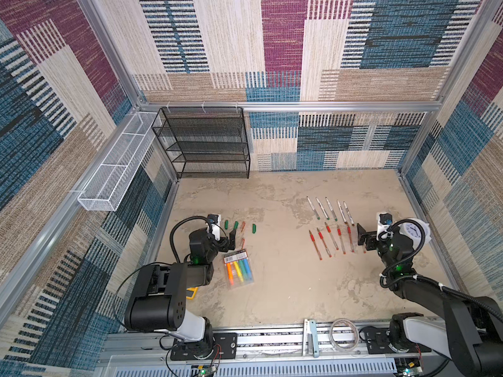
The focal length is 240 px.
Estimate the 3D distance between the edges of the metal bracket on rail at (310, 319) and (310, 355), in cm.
9.7
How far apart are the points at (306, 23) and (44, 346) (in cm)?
112.2
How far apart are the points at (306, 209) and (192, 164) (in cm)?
62.0
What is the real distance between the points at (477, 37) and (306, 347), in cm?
112.3
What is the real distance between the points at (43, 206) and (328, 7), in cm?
94.0
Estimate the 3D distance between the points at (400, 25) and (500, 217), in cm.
67.1
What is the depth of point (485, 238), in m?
0.772
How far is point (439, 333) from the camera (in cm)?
51.9
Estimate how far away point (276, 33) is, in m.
0.768
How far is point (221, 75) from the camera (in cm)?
87.5
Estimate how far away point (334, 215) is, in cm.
104.9
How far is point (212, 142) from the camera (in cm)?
111.5
